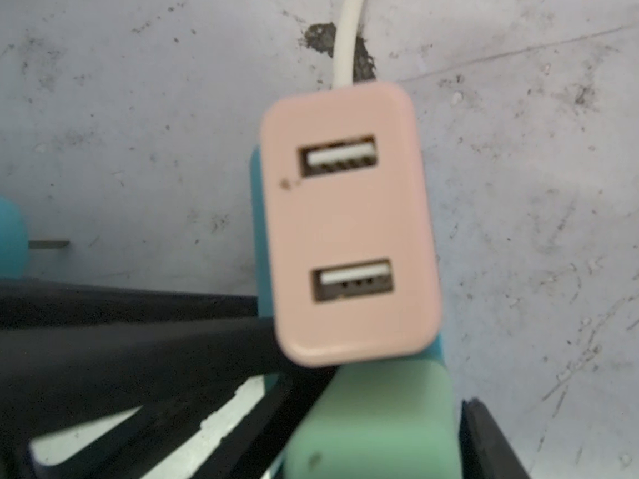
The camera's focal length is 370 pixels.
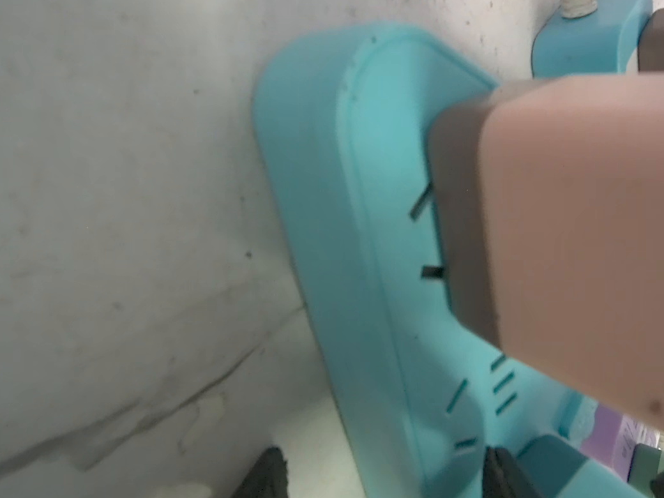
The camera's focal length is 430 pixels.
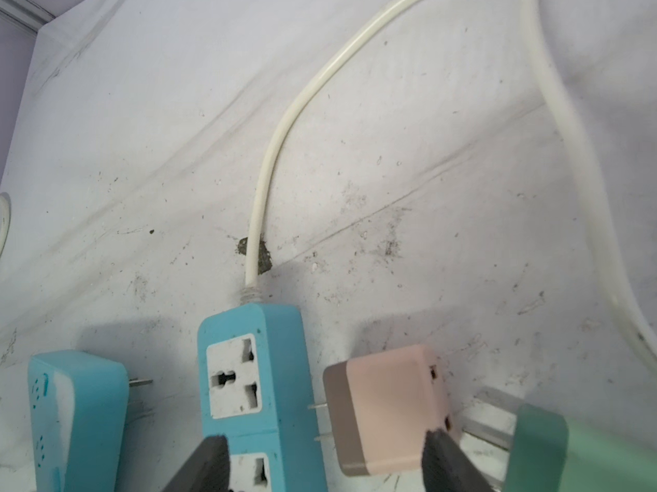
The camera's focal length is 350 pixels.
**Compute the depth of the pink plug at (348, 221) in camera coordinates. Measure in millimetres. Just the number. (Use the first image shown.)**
57

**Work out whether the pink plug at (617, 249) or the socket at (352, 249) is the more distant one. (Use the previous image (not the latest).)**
socket

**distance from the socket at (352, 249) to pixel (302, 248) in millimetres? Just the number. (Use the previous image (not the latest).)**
19

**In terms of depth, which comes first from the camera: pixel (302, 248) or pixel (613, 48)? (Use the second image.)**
pixel (302, 248)

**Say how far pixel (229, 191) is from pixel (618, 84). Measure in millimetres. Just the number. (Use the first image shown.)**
144

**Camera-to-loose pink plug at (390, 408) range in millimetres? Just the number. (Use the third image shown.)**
133

